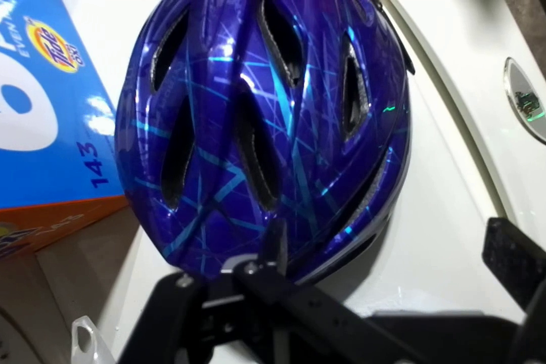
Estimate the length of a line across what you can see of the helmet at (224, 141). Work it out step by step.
Real span ≈ 18.1 cm
Endpoints: (116, 141), (409, 141)
Span in pixels = 409 − 116 = 293 px
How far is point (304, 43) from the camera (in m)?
0.20
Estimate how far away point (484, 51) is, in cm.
35.2
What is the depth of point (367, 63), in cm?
21.5
